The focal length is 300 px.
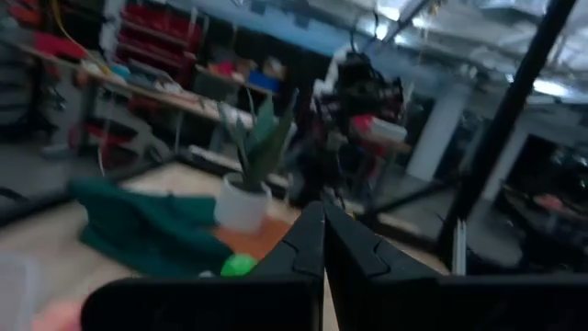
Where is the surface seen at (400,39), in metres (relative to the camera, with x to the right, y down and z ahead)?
(1.574, -1.957, 4.477)

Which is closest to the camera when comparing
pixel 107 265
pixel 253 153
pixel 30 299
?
pixel 30 299

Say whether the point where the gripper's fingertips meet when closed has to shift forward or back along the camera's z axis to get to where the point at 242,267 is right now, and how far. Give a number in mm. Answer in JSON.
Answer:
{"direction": "forward", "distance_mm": 270}

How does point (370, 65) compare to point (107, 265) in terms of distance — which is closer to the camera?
point (107, 265)

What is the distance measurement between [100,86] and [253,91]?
2.192 metres

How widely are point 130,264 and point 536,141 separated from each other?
5.718 metres

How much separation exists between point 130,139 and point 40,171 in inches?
30.02

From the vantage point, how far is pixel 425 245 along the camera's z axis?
78.5 cm

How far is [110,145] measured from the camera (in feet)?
9.387

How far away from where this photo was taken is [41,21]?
250.2 cm

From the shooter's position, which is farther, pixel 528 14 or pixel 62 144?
pixel 528 14

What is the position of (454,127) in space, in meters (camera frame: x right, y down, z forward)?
(2.484, -0.644, 4.645)

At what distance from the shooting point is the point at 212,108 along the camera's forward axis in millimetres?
2561

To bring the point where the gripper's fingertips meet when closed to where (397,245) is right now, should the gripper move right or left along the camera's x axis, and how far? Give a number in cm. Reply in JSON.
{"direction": "right", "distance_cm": 24.7}

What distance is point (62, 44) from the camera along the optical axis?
2508mm

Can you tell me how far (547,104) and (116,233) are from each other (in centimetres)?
577.7

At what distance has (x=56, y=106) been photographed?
3240 millimetres

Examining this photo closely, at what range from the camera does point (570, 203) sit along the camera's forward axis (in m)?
3.515

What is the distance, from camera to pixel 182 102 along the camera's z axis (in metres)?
2.353

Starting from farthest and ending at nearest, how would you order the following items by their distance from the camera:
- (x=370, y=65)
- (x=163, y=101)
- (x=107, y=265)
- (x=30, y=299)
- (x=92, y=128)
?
(x=92, y=128)
(x=163, y=101)
(x=370, y=65)
(x=107, y=265)
(x=30, y=299)

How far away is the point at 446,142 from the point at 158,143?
416.5cm

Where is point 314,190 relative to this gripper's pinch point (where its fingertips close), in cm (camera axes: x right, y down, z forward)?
(3.8, 3.9, 66.3)

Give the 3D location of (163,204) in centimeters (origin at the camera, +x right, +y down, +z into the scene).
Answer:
(-22.9, 6.3, 51.3)

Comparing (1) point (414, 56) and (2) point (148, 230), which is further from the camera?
(1) point (414, 56)

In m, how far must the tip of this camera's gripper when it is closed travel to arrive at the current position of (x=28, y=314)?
0.258

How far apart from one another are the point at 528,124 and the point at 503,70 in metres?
0.959

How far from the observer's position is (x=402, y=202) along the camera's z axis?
76.3cm
